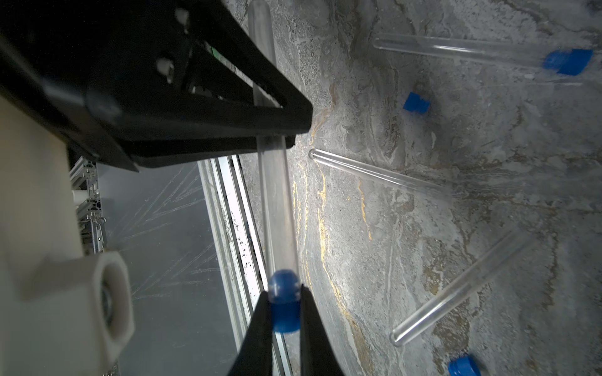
depth check: the blue stopper at 284,305 vs the surface at 322,280, which is farther
A. the blue stopper at 284,305 B. the surface at 322,280
Answer:
B. the surface at 322,280
How far does the surface at 319,242 lie from the point of view of this shot?
A. 77.5 centimetres B. 15.0 centimetres C. 44.8 centimetres D. 25.9 centimetres
Answer:
D. 25.9 centimetres
Give the 3D distance separating the blue stopper at 284,305 and the surface at 112,107.
A. 8.5 centimetres B. 3.3 centimetres C. 5.3 centimetres D. 2.1 centimetres
Answer:
A. 8.5 centimetres
How do the surface at 416,109 and the surface at 112,107 compare, which is closer to the camera?
A. the surface at 112,107 B. the surface at 416,109
Answer:
A. the surface at 112,107
Depth reading at the surface at 376,136?
A. 22.9 centimetres B. 11.3 centimetres C. 46.5 centimetres
Answer:
A. 22.9 centimetres
For this image, determine the depth of the surface at 429,242.
A. 20.4 centimetres B. 39.8 centimetres
Answer:
A. 20.4 centimetres
Measure the straight-line distance from the surface at 322,280 to the surface at 416,109.
A. 20.4 centimetres B. 30.9 centimetres
Answer:
A. 20.4 centimetres
